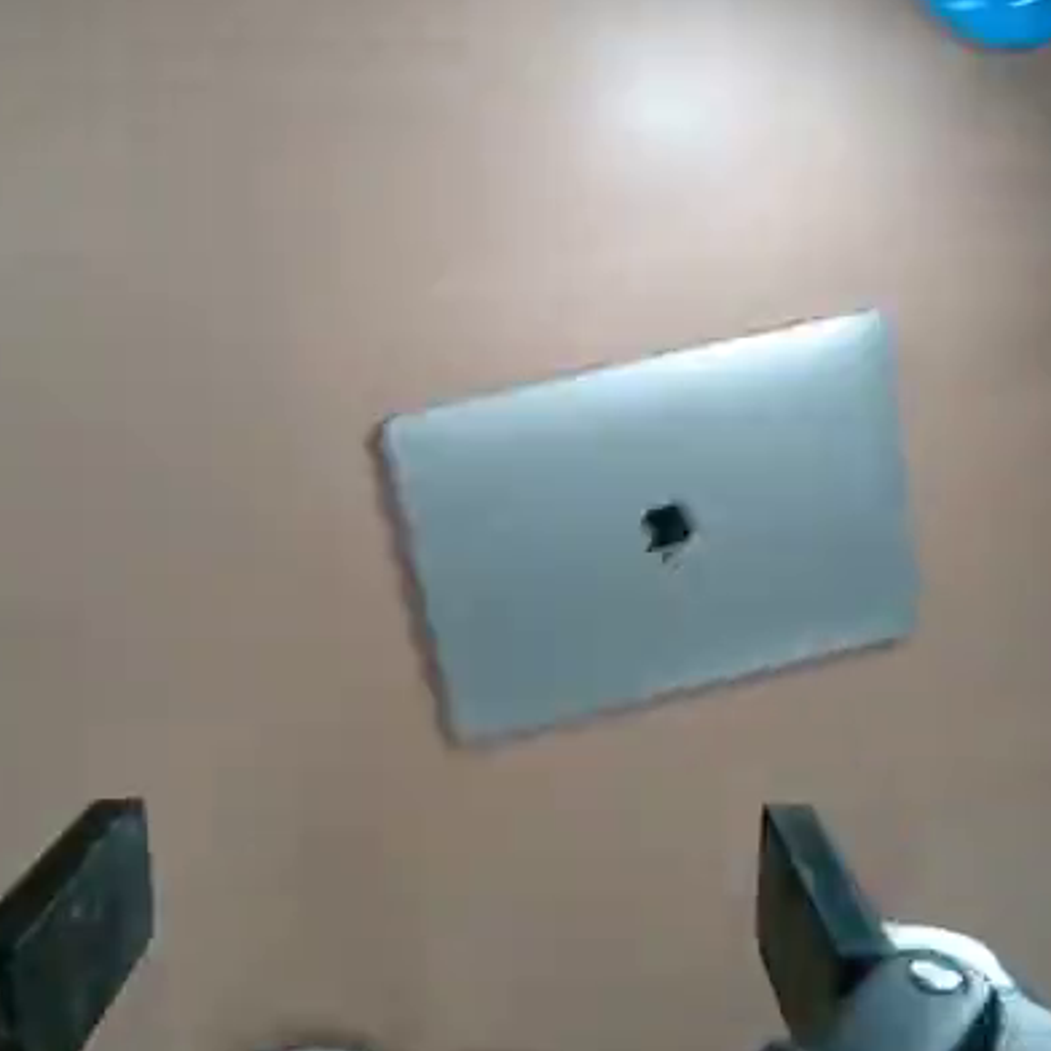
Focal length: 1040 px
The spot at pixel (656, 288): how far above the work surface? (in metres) 0.000
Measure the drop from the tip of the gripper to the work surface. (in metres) 0.450
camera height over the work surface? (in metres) 0.588
